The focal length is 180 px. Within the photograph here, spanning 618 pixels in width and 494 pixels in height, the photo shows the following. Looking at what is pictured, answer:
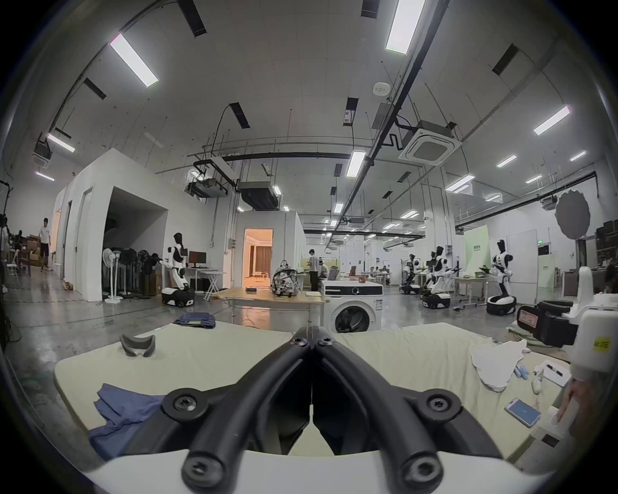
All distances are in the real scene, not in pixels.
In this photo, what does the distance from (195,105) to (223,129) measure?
141.9cm

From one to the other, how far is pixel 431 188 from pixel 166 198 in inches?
359.88

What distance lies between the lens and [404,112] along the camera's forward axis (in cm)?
370.0

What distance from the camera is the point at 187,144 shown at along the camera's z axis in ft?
17.02

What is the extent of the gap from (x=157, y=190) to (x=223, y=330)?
482.8cm

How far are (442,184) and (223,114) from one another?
819.9 centimetres

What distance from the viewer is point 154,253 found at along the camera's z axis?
355.4cm

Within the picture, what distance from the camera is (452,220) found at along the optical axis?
5711 mm

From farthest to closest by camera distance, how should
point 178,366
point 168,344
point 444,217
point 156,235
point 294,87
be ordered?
point 444,217 → point 156,235 → point 294,87 → point 168,344 → point 178,366

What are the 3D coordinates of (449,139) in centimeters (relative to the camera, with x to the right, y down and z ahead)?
(254.3, -196.7, 230.8)

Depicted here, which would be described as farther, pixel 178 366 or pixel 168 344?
pixel 168 344

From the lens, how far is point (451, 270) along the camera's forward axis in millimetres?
3695

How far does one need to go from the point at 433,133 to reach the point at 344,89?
8.488 feet

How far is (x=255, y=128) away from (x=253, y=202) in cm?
256.5

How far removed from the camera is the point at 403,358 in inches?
27.57

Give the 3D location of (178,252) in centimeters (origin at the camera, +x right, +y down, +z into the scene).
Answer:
(-270.7, 9.7, 318.4)

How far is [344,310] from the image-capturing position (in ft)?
5.51

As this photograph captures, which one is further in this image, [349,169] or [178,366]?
[349,169]

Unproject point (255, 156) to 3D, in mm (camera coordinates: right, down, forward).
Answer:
(-1354, -2288, 4110)

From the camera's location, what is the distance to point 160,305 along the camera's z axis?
9.334ft

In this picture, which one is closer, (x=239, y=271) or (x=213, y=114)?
(x=213, y=114)

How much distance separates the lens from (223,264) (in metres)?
5.85

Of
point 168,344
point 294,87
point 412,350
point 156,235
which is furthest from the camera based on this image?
point 156,235
